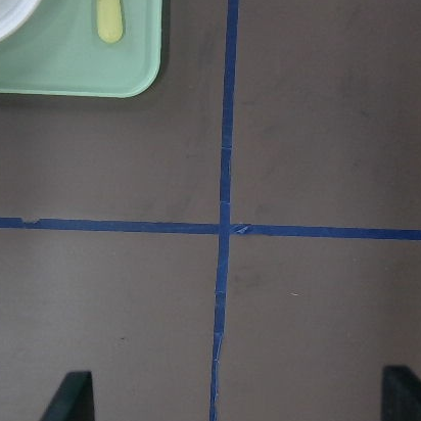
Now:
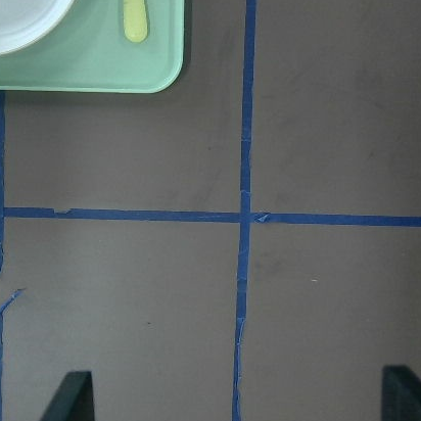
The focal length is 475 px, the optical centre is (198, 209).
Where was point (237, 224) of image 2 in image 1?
[216, 236]
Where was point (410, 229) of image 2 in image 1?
[394, 242]
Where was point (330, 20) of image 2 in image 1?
[315, 24]
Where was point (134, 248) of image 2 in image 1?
[107, 261]
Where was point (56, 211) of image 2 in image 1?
[24, 220]
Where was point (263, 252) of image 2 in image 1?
[242, 265]
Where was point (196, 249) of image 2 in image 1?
[173, 262]
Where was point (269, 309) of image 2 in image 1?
[248, 323]
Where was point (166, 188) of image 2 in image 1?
[141, 198]
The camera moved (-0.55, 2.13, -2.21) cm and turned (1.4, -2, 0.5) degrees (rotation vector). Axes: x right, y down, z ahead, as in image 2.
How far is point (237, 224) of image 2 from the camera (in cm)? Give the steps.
Same point in image 1: (216, 236)
Lens distortion: small
With the camera's turn undone = (216, 236) rotated by (-1.4, 2, -0.5) degrees = (233, 247)
Disparity in y = 247 - 224 = 23 px
Pixels from centre = 247 - 209 = 38 px
Depth = (focal length · move down - pixels from centre · move ahead) / disparity = (475 · 2.13 - 38 · (-2.21)) / 23 = (1011.75 - (-83.98)) / 23 = 1095.73 / 23 = 47.6 cm
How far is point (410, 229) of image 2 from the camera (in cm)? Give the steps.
Same point in image 1: (394, 242)
Lens distortion: small
With the camera's turn undone = (394, 242) rotated by (-1.4, 2, -0.5) degrees = (414, 252)
Disparity in y = 252 - 229 = 23 px
Pixels from centre = 252 - 209 = 43 px
Depth = (focal length · move down - pixels from centre · move ahead) / disparity = (475 · 2.13 - 43 · (-2.21)) / 23 = (1011.75 - (-95.03)) / 23 = 1106.78 / 23 = 48.1 cm
